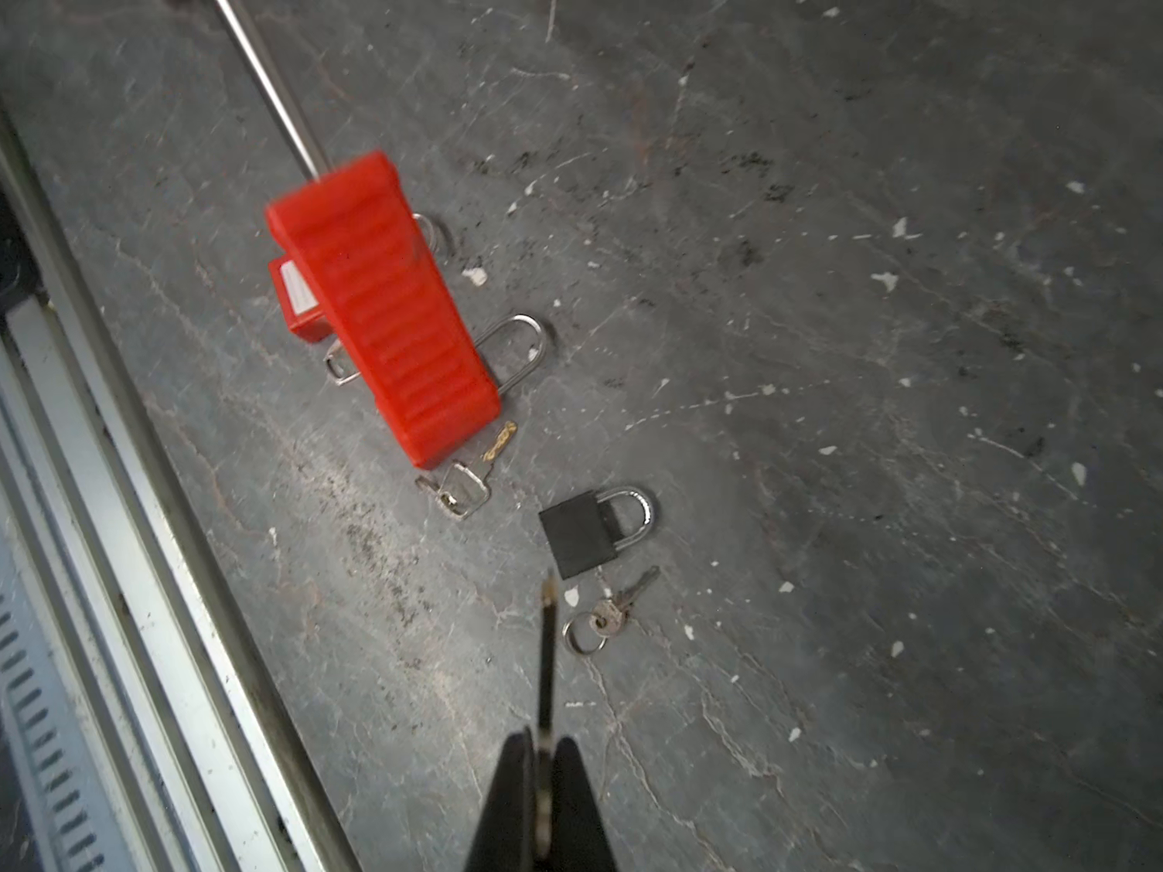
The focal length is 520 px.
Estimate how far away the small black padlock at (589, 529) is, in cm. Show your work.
Real size ≈ 5.1 cm
Opposite edges: (551, 546), (653, 503)
Apparent size = √((653 − 551)² + (546 − 503)²) = 111 px
Distance = focal length × real size ÷ apparent size = 520 × 5.1 ÷ 111 = 23.9 cm
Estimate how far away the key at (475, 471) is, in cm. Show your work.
Real size ≈ 5.2 cm
Opposite edges: (449, 514), (507, 421)
Apparent size = √((507 − 449)² + (514 − 421)²) = 110 px
Distance = focal length × real size ÷ apparent size = 520 × 5.2 ÷ 110 = 24.6 cm
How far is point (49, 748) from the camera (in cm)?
27.3
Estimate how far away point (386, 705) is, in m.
0.254
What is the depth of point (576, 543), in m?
0.239
